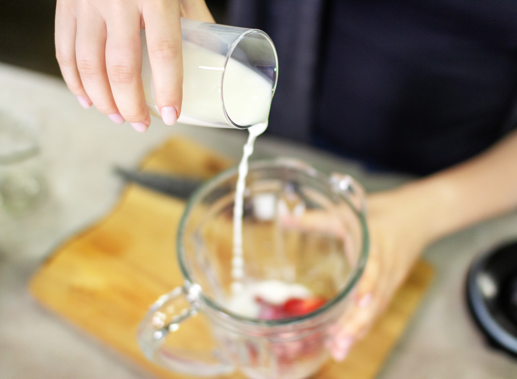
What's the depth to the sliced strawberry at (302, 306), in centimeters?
48.5 cm

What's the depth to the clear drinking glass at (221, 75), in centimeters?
37.0 cm

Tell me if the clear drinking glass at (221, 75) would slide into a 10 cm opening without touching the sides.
Yep

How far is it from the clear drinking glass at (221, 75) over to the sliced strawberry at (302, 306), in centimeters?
20.3 cm

